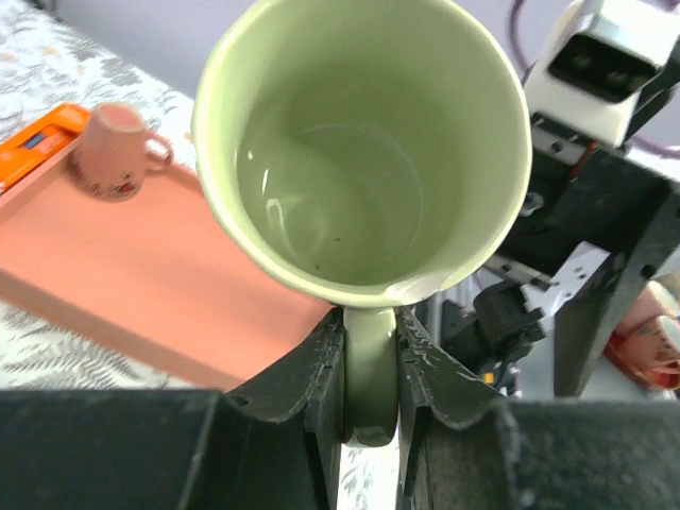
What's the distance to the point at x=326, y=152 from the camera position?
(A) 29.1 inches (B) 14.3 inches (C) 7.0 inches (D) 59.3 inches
C
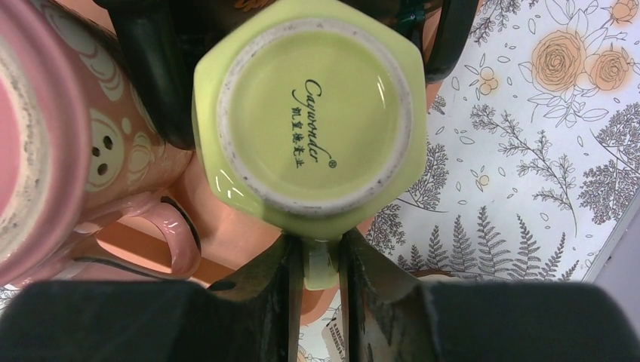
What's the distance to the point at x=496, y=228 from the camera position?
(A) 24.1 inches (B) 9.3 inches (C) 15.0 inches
B
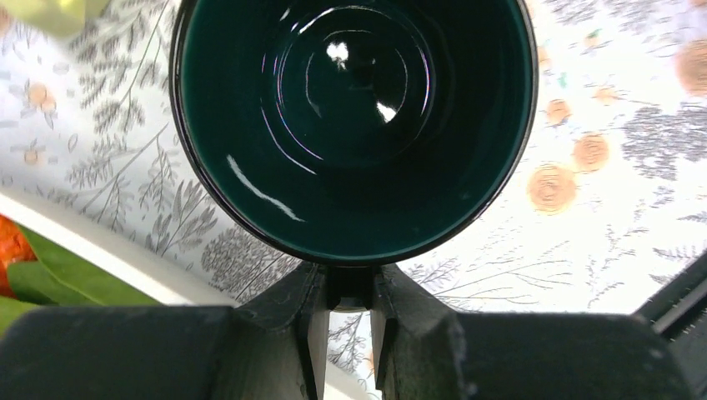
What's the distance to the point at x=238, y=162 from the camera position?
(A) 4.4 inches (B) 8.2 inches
A
